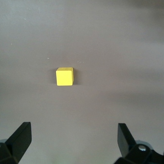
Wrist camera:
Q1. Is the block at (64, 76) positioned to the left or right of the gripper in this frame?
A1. left

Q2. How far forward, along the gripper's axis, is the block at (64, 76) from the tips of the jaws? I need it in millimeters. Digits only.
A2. 299

